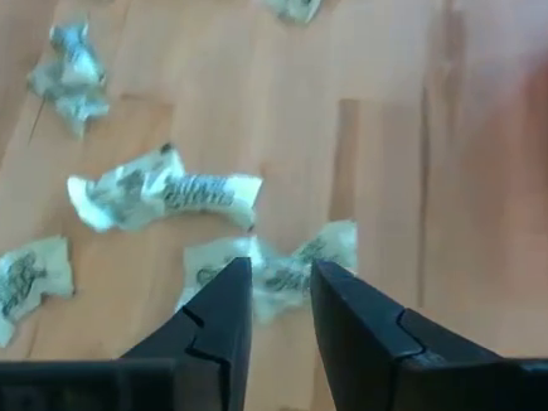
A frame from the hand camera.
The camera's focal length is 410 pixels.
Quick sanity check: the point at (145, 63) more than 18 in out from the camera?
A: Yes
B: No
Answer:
B
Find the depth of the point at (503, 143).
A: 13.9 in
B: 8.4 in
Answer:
B
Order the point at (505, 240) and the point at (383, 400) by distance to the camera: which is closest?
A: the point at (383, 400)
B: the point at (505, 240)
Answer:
A
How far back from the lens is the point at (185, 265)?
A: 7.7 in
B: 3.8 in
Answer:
A
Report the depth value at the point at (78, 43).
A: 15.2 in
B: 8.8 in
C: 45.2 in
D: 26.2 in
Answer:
B
